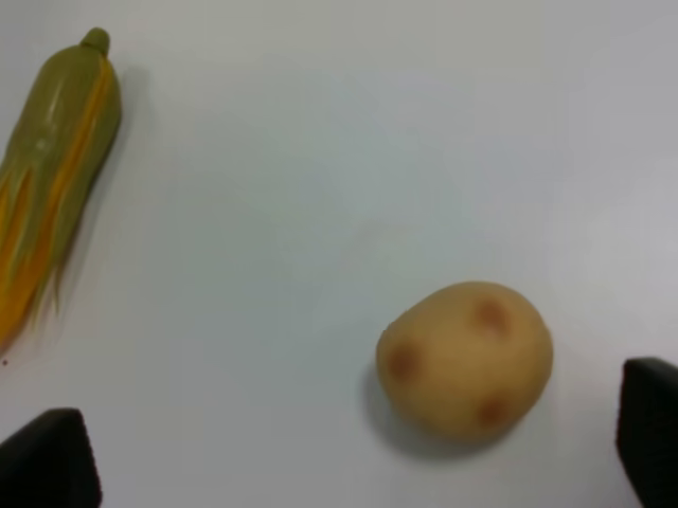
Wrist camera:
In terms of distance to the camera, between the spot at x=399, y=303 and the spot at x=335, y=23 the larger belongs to the spot at x=335, y=23.
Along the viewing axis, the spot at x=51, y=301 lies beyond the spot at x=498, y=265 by 6 centimetres.
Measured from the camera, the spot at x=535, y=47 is 33 centimetres away.
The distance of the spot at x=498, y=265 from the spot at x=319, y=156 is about 11 centimetres.
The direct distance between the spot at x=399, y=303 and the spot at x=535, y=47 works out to 15 centimetres.
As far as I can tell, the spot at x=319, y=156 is 34 centimetres from the camera.
